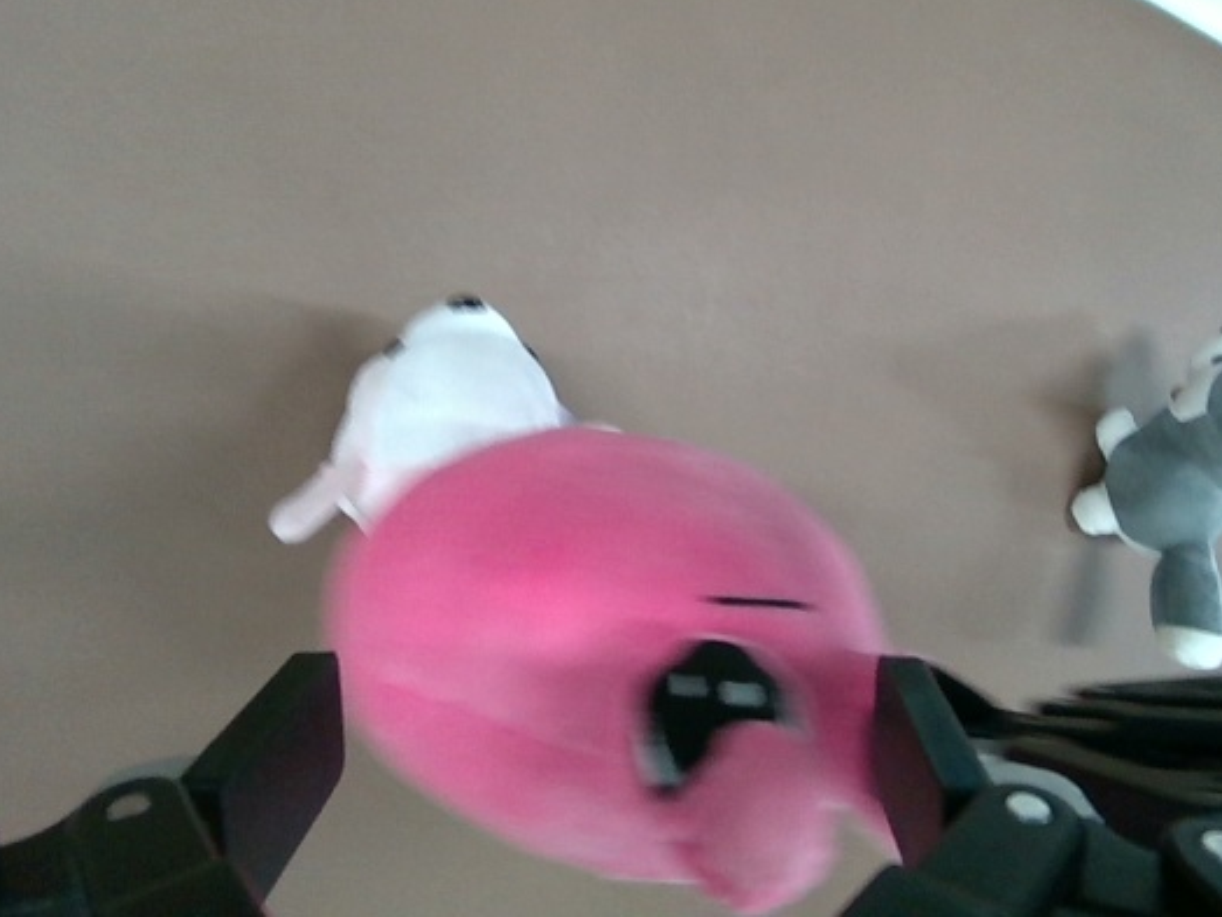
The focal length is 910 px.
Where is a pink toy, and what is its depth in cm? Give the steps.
Pixel: (602, 638)
Endpoints: (566, 859), (677, 444)
Span in pixels = sqrt((677 - 566)**2 + (859 - 444)**2) = 430 px
True span ~ 8.2 cm
Distance from the camera = focal length * true span / span in pixels = 910 * 8.2 / 430 = 17.4 cm
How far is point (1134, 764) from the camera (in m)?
0.183
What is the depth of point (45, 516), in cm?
45.8
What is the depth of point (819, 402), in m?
0.656
